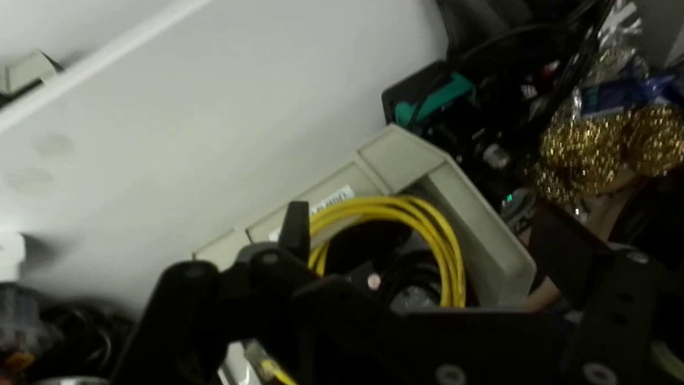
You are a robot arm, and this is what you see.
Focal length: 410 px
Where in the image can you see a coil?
(450, 261)

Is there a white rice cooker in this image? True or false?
false

